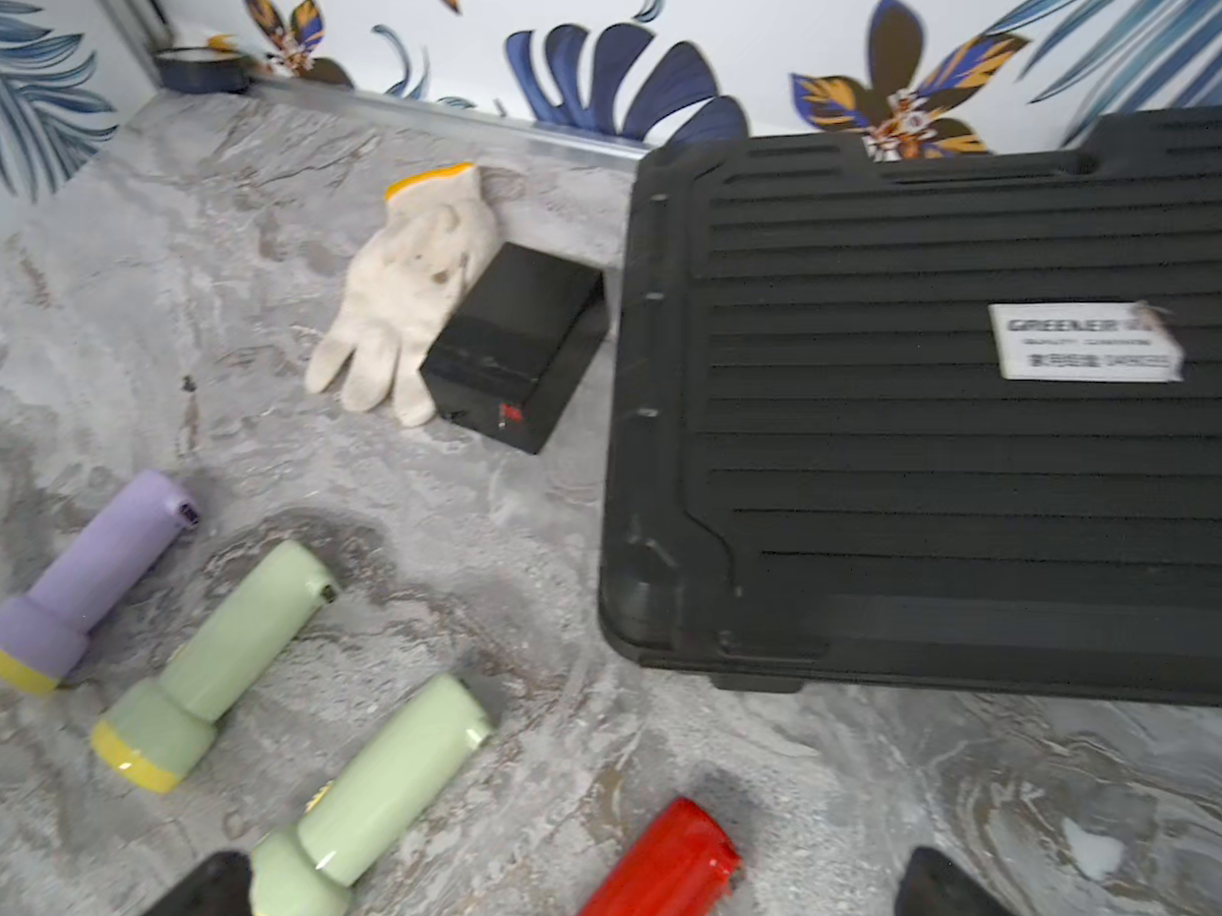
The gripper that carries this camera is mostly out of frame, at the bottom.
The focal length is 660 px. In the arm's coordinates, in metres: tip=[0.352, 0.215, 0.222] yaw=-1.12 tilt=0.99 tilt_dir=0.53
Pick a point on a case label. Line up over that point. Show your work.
Case label: pixel (1057, 340)
Going straight down, the gripper lands at: (636, 911)
Error right in the picture ~ 0.188 m
Error up in the picture ~ 0.199 m
Picture right, in the arm's axes = (cos(yaw), sin(yaw)) = (cos(-1.12), sin(-1.12)) = (0.436, -0.900)
Picture up, in the arm's axes = (-sin(yaw), cos(yaw)) = (0.900, 0.436)
Move = error right * picture right + error up * picture up = 0.188 * (0.436, -0.900) + 0.199 * (0.900, 0.436) = (0.261, -0.082) m
New position = tip + move = (0.352, 0.215) + (0.261, -0.082) = (0.613, 0.133) m
Length of the move = sqrt(0.261**2 + (-0.082)**2) = 0.274 m
Lined up before moving (within 0.02 m)? 0.274 >= 0.02, so no
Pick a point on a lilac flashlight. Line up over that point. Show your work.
Lilac flashlight: pixel (28, 643)
Going straight down, the gripper lands at: (636, 911)
Error right in the picture ~ -0.302 m
Error up in the picture ~ 0.105 m
Picture right, in the arm's axes = (cos(yaw), sin(yaw)) = (cos(-1.12), sin(-1.12)) = (0.436, -0.900)
Picture up, in the arm's axes = (-sin(yaw), cos(yaw)) = (0.900, 0.436)
Move = error right * picture right + error up * picture up = -0.302 * (0.436, -0.900) + 0.105 * (0.900, 0.436) = (-0.037, 0.318) m
New position = tip + move = (0.352, 0.215) + (-0.037, 0.318) = (0.315, 0.533) m
Length of the move = sqrt((-0.037)**2 + 0.318**2) = 0.320 m
Lined up before moving (within 0.02 m)? 0.320 >= 0.02, so no
